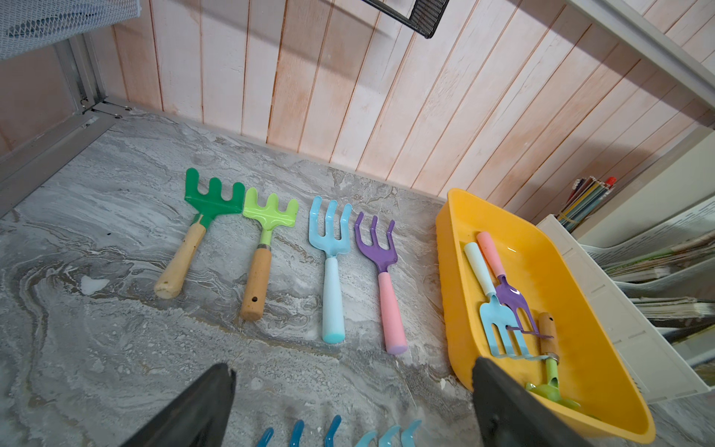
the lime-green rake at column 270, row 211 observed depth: 13.9 in
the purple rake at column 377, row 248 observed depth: 15.8 in
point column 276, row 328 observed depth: 10.7 in
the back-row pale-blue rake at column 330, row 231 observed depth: 15.2 in
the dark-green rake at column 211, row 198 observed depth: 13.2 in
